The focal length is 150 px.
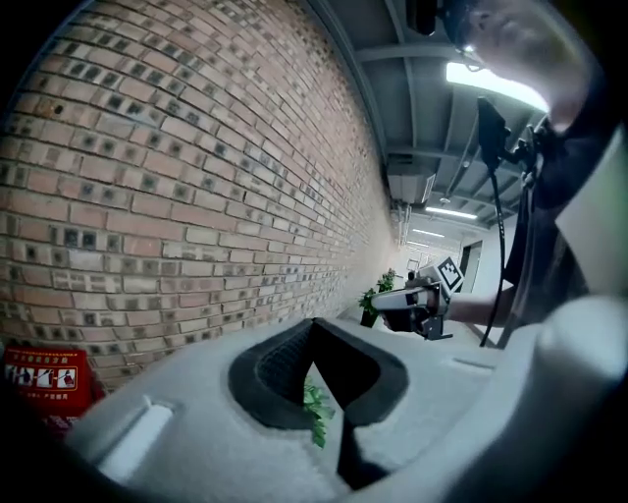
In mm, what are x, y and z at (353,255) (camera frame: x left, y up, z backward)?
(-533, -103, -1923)

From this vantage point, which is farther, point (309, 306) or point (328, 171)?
point (309, 306)

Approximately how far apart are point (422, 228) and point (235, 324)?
16.313 feet

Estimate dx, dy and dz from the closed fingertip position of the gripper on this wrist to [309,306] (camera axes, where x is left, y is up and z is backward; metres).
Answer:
(0.042, -0.445, -1.114)

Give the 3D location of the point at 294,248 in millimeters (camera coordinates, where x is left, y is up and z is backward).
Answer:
(113, 1, -884)

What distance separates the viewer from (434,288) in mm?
224

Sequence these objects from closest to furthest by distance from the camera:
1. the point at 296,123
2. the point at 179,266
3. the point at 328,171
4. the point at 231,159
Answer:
the point at 179,266
the point at 231,159
the point at 296,123
the point at 328,171

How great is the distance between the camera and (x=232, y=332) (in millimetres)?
620

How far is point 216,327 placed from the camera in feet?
1.787

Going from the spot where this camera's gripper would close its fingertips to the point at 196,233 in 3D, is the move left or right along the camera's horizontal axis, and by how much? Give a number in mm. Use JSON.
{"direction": "left", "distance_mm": 402}

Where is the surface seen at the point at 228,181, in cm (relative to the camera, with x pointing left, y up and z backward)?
(31.1, 24.4, -47.0)

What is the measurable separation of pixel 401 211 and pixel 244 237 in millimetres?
3497

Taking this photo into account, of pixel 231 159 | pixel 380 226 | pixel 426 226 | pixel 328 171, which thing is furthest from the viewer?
pixel 426 226

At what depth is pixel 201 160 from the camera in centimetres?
37.1

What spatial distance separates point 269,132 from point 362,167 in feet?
4.263

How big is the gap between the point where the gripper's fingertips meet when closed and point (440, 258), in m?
0.268

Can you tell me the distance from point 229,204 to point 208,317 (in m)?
0.469

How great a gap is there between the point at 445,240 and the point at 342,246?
4.457 metres

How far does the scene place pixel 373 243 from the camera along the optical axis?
2801mm

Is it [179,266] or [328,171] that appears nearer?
[179,266]

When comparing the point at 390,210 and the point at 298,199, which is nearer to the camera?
the point at 298,199

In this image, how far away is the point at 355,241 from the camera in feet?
6.041

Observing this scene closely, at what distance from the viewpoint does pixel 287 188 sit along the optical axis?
2.365 feet

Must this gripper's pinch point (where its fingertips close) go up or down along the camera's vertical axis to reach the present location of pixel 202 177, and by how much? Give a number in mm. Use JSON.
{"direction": "up", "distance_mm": 286}

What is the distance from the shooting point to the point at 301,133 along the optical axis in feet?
2.251

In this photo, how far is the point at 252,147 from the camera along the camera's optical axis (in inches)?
19.85

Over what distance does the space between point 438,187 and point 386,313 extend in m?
3.446
